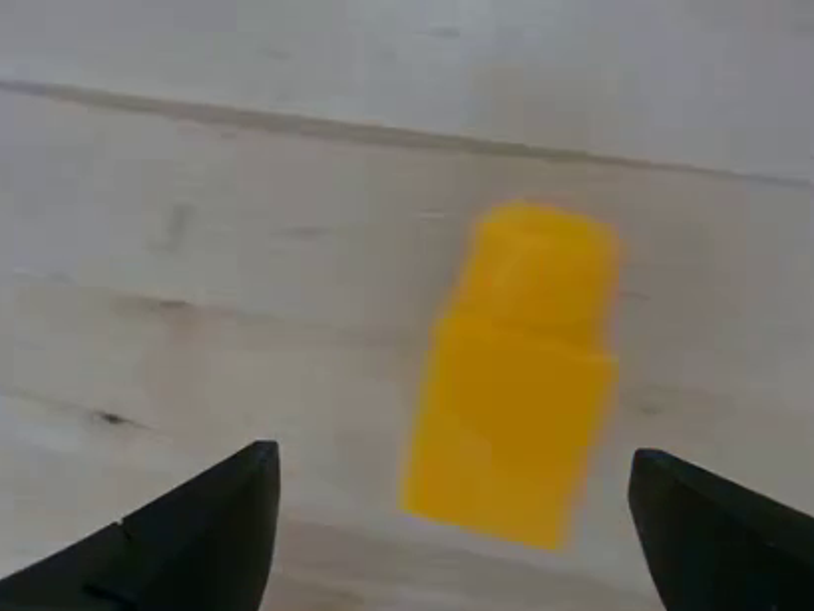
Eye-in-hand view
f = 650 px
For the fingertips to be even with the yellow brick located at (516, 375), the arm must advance 0.6 cm.
